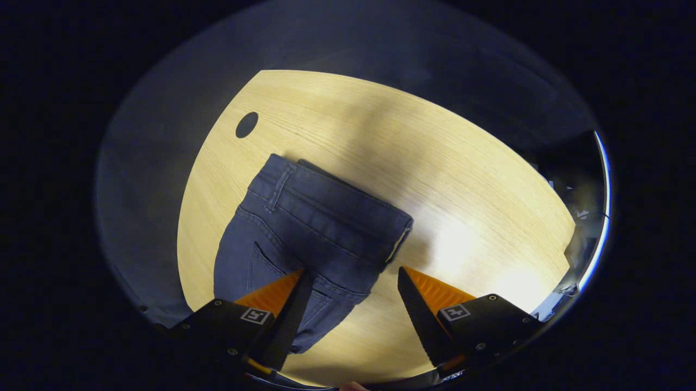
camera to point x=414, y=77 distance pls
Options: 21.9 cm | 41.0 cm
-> 41.0 cm
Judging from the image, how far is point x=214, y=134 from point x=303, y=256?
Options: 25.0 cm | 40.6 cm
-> 40.6 cm
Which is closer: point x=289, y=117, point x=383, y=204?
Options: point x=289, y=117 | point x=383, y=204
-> point x=383, y=204
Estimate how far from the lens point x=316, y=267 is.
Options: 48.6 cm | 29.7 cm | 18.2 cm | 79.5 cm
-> 18.2 cm
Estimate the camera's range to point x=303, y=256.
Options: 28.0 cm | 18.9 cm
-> 18.9 cm
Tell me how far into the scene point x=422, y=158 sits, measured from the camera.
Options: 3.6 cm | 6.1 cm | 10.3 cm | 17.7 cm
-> 17.7 cm
